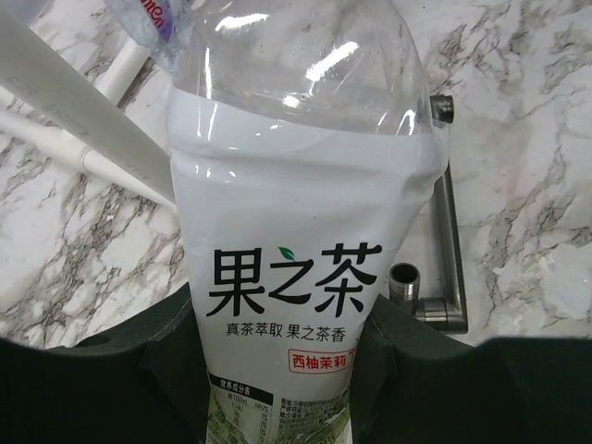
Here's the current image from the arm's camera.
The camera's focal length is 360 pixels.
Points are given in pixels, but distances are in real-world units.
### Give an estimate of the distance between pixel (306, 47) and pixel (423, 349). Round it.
roughly 7 centimeters

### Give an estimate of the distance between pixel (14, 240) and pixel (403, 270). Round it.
roughly 40 centimeters

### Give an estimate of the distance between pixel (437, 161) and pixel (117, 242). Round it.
roughly 35 centimeters

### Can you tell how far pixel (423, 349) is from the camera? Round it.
About 7 centimeters from the camera.

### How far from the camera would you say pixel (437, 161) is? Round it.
Somewhere near 8 centimeters.

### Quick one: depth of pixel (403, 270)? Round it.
That's 24 centimeters.

